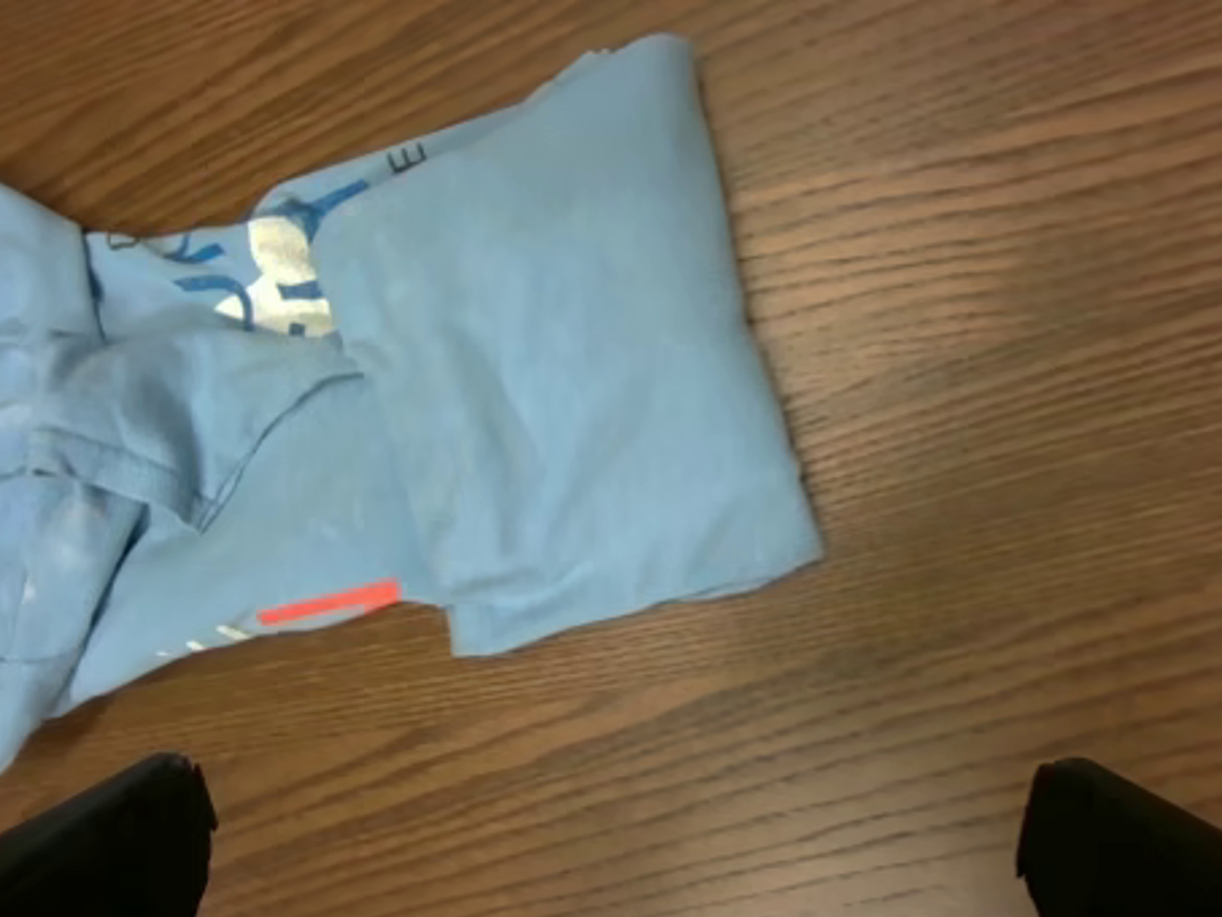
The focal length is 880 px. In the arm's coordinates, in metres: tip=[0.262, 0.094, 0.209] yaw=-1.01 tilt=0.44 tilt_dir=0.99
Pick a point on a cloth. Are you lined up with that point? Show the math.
Cloth: at (403, 392)
Going straight down, the gripper lands at: (733, 574)
Offset right in the picture ≈ -0.111 m
Offset up in the picture ≈ 0.059 m
Picture right, in the arm's axes = (cos(yaw), sin(yaw)) = (cos(-1.01), sin(-1.01)) = (0.532, -0.847)
Picture up, in the arm's axes = (-sin(yaw), cos(yaw)) = (0.847, 0.532)
Move = offset right × picture right + offset up × picture up = -0.111 × (0.532, -0.847) + 0.059 × (0.847, 0.532) = (-0.009, 0.125) m
Target = tip + move = (0.262, 0.094) + (-0.009, 0.125) = (0.253, 0.219) m
Distance to move = √((-0.009)² + 0.125²) = 0.125 m
Lined up (within 0.02 m)? 0.125 ≥ 0.02, so no
